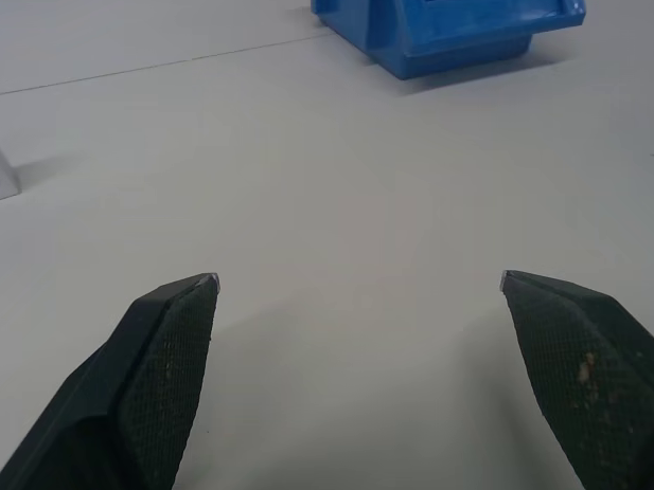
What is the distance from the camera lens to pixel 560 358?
0.249 feet

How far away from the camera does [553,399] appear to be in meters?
0.08

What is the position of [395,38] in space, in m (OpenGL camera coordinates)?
(0.039, 0.117, -0.235)

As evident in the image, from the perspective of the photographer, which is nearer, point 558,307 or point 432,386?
point 558,307

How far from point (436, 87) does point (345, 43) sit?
8.2cm

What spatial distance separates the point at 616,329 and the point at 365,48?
236 mm

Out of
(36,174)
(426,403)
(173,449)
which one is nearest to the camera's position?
(173,449)

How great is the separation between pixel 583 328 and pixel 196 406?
0.07 meters

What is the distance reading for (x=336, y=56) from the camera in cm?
27.6

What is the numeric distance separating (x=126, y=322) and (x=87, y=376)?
1.2 cm

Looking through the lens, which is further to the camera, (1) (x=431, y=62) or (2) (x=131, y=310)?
(1) (x=431, y=62)

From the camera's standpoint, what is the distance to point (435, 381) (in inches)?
4.29

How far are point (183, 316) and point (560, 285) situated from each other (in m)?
0.07

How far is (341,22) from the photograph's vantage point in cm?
28.0

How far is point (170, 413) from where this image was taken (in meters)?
0.07

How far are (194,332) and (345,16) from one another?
0.25 m

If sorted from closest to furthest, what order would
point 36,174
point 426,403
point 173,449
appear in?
point 173,449 → point 426,403 → point 36,174

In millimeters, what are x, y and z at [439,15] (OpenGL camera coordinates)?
(60, 124, -223)

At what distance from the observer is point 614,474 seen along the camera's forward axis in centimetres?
6.4

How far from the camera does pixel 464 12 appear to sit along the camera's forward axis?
22.8 centimetres

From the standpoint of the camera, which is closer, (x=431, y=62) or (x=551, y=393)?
(x=551, y=393)

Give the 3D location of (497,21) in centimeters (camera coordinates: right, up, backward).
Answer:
(9.6, 12.6, -23.3)

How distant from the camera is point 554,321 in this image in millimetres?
79
